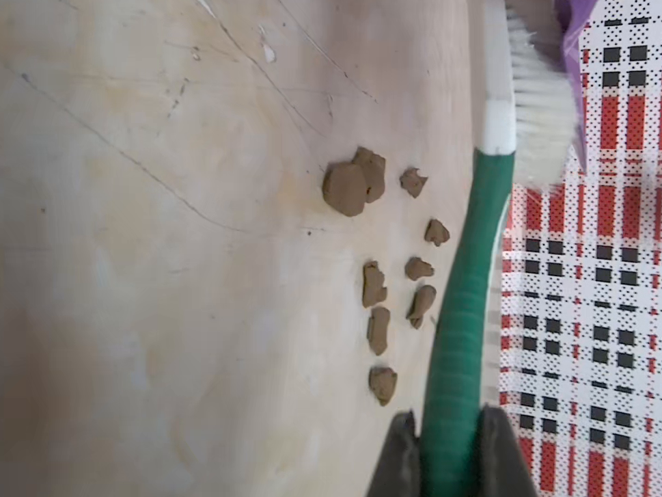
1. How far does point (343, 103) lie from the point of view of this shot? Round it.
9 in
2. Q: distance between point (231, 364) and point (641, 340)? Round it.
24 in
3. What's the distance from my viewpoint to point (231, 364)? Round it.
8 in
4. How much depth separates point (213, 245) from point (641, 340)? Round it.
15 in
